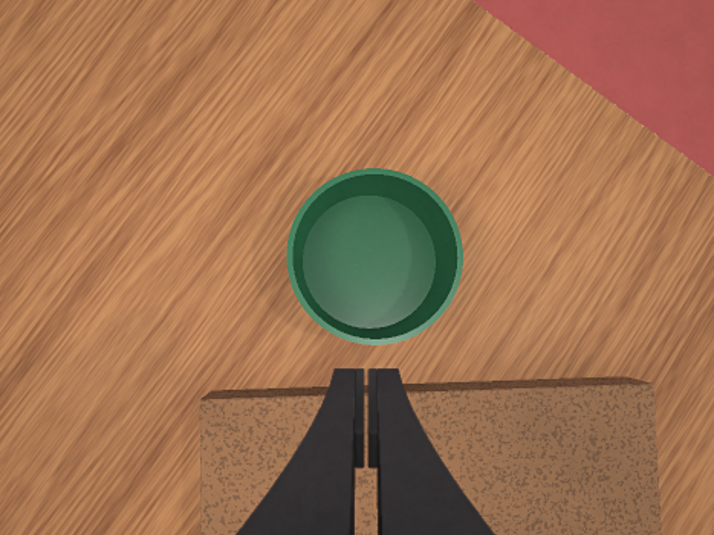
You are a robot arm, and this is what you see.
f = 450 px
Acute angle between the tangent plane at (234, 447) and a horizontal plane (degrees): 0
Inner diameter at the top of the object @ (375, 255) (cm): 8.6
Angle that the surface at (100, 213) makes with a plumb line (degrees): 90
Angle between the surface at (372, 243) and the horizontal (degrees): 0
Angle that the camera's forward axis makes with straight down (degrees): 5
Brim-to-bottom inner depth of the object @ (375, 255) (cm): 3.5
